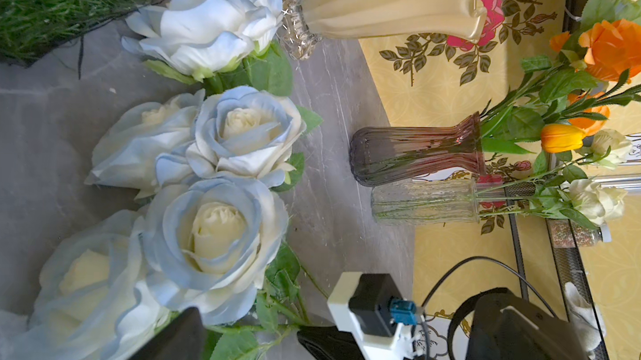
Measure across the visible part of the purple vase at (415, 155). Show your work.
Physical size: about 7.7 cm
Opposite edges: (413, 127), (418, 175)
Size in pixels = sqrt((418 - 413)^2 + (175 - 127)^2) = 48 px
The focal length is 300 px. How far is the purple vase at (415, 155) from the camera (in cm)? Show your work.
Depth = focal length * physical size / size in pixels = 300 * 7.7 / 48 = 48.1 cm
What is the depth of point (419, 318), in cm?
21.2
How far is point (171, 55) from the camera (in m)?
0.18
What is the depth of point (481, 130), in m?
0.44
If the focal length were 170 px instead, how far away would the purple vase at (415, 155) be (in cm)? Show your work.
Depth = focal length * physical size / size in pixels = 170 * 7.7 / 48 = 27.3 cm
